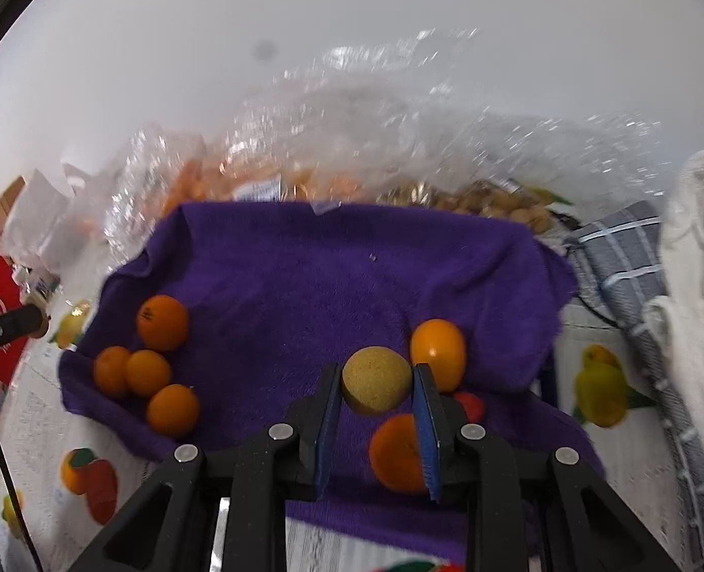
Camera-to-spot at pixel (499, 297) range? 7.7in
Could you figure out which of the spot at pixel (184, 80) and the spot at pixel (488, 197) is farther away? the spot at pixel (184, 80)
hey which is further back, the spot at pixel (308, 529) or the spot at pixel (313, 341) the spot at pixel (313, 341)
Distance of the spot at pixel (453, 235) from the lens? 8.7in
Tell me the distance from the camera to the spot at pixel (502, 188). 9.5in
